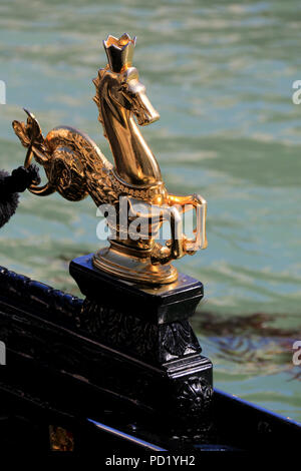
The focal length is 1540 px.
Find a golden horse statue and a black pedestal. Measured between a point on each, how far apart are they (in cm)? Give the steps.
Golden horse statue: at (119, 179), depth: about 180.9 cm
Black pedestal: at (148, 340), depth: about 178.6 cm
Gap across the image: about 19.0 cm
Depth gap = 180.9 - 178.6 = 2.3 cm
Total distance = sqrt(gap across the image^2 + depth gap^2) = sqrt(19.0^2 + 2.3^2) = 19.1 cm
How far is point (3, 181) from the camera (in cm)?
192.0
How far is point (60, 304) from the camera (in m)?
1.906
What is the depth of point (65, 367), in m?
1.880
